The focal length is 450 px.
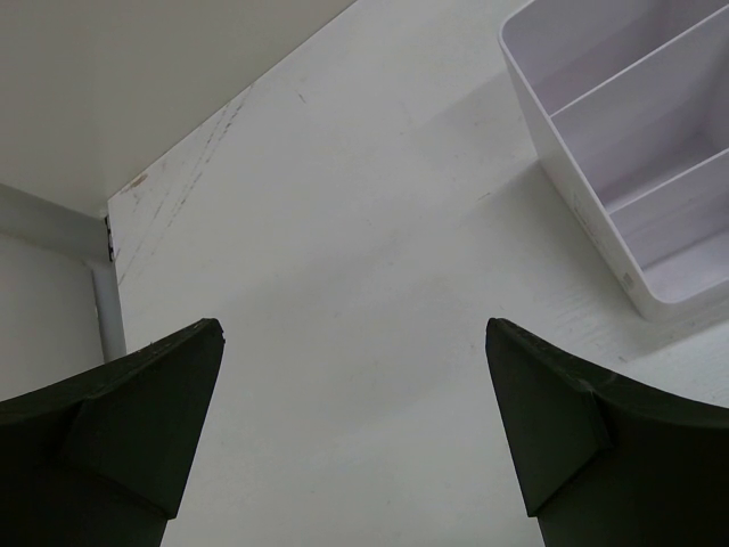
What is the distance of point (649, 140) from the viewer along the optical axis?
0.867ft

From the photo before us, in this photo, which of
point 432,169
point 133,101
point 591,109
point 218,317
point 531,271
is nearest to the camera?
point 591,109

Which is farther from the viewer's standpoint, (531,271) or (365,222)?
(365,222)

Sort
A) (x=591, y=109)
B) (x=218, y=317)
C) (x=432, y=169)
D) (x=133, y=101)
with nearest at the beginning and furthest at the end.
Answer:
1. (x=591, y=109)
2. (x=432, y=169)
3. (x=218, y=317)
4. (x=133, y=101)

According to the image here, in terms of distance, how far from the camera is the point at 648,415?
2.63 inches

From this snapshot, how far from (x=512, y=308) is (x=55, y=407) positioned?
28.0 cm

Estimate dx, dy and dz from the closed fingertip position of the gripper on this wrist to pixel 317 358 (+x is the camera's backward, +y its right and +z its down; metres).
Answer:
(-0.219, -0.036, 0.049)

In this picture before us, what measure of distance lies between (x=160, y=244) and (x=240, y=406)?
21.9 centimetres

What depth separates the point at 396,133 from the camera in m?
0.390

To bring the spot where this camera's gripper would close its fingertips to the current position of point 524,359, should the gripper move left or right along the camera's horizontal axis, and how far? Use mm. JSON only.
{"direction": "right", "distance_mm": 46}

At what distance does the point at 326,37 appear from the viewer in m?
0.460

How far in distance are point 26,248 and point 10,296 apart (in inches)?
3.26

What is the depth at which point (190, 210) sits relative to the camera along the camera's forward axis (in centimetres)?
48.6

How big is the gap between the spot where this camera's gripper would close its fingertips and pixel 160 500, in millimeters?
72

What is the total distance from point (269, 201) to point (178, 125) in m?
0.170

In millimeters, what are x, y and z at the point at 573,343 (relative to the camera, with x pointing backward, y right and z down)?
(-287, 133, 41)

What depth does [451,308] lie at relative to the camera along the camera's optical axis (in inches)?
12.94

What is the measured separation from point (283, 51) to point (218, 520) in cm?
45.8

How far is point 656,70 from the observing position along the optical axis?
210mm

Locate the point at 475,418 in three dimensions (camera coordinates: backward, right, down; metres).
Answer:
(-0.302, 0.073, 0.094)

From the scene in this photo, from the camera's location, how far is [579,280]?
0.295m

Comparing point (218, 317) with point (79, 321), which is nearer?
point (218, 317)

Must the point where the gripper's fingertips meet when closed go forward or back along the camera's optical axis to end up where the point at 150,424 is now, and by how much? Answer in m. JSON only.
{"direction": "back", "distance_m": 0.045}

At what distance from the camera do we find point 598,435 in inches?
3.06

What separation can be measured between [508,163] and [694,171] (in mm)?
148

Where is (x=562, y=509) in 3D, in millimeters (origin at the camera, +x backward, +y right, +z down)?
(-93, 41, 48)

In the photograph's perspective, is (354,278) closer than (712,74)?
No
